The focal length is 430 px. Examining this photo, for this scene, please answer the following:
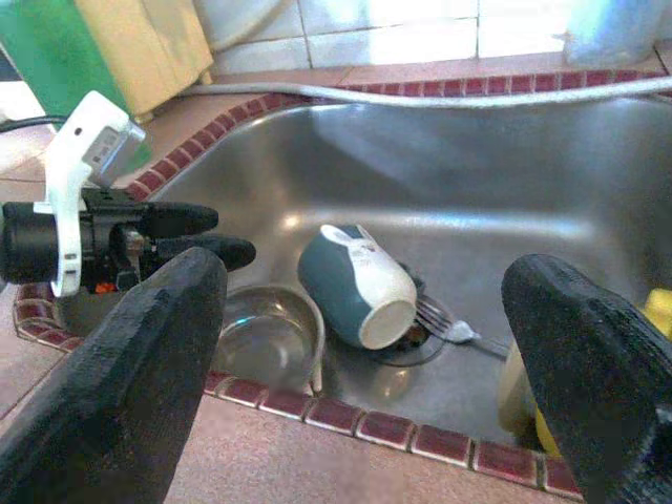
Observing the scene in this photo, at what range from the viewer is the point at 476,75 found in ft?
1.301

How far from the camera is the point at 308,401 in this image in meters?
0.162

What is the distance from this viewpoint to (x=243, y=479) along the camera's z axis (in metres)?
0.142

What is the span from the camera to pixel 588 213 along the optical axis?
379mm

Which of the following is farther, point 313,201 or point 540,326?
point 313,201

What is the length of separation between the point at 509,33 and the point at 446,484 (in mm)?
410

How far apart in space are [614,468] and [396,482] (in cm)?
8.2

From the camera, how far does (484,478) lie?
0.129 meters

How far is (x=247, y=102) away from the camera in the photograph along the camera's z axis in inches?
17.49

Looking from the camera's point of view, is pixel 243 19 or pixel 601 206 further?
pixel 243 19

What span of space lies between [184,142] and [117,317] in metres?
0.360

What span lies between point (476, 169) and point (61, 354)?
14.25 inches

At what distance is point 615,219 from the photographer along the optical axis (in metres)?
0.361

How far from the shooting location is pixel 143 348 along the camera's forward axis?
0.063m

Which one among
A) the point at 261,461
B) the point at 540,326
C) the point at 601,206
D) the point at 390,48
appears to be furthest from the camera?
the point at 390,48

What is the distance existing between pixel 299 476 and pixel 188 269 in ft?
0.300

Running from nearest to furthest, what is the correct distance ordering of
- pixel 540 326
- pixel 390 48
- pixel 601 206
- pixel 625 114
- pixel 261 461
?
pixel 540 326 < pixel 261 461 < pixel 625 114 < pixel 601 206 < pixel 390 48

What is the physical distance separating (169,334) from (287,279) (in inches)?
14.93

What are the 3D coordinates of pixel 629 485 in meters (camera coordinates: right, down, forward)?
(0.043, 0.035, 0.062)

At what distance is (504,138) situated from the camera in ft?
1.241

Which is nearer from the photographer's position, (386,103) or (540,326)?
(540,326)

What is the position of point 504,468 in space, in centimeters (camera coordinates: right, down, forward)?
(5.2, 6.9, 13.0)

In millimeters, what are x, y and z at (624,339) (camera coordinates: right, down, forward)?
(44, 14, 64)
